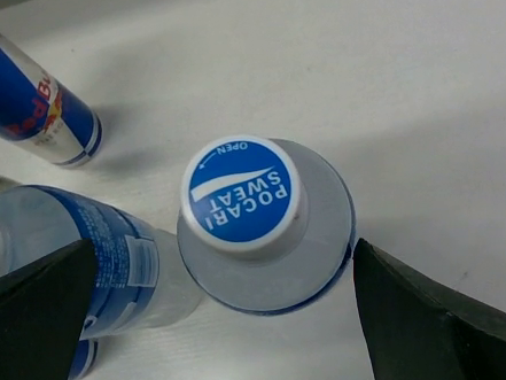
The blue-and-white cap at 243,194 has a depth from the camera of 10.5 centimetres.
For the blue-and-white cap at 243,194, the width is 2.9 centimetres.
